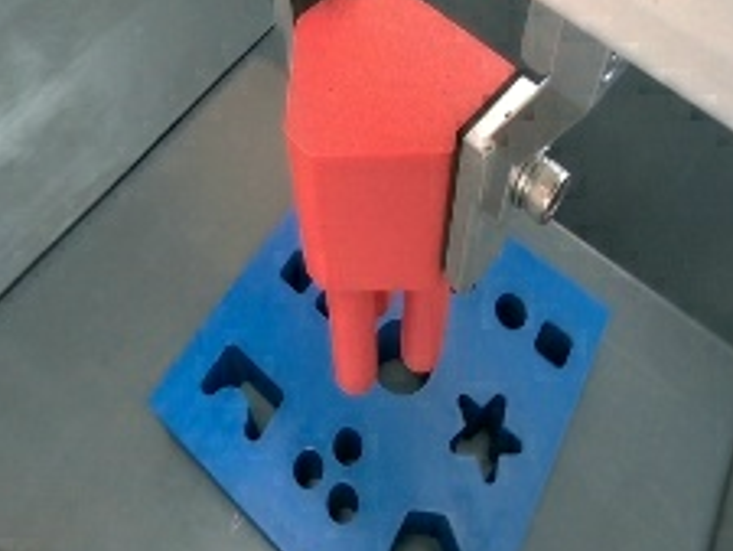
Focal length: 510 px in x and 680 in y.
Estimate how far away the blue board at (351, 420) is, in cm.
32.0
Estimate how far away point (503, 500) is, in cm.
30.9
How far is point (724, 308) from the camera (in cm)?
39.7
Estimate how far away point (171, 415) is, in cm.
32.7
